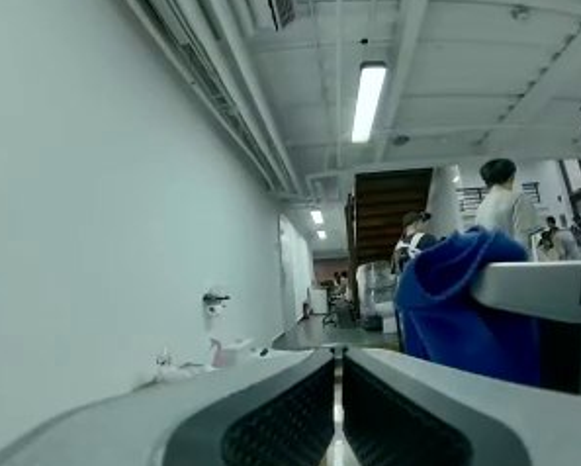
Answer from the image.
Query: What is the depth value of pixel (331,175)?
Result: 406.4cm
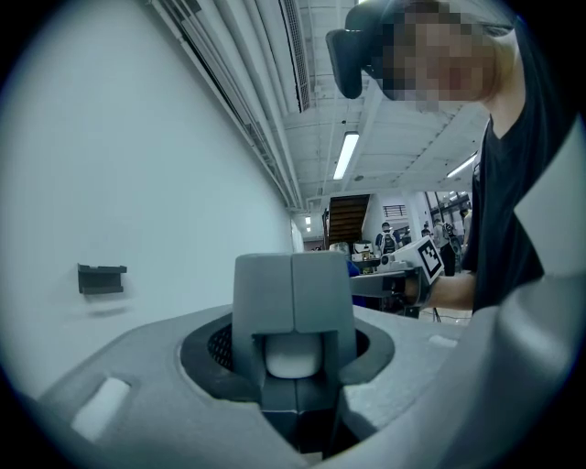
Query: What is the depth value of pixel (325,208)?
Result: 411.6cm
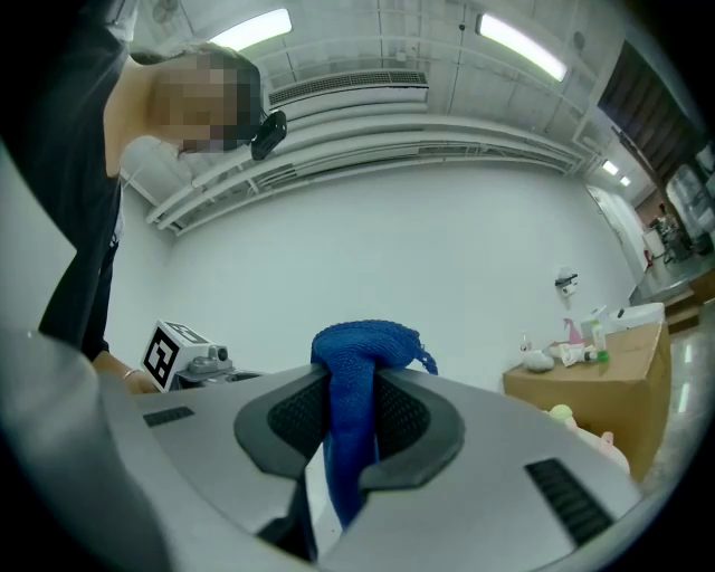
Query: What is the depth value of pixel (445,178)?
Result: 139.8cm
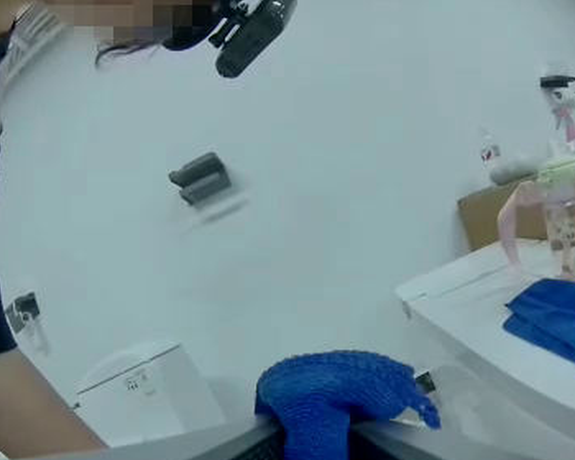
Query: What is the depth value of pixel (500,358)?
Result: 19.1cm
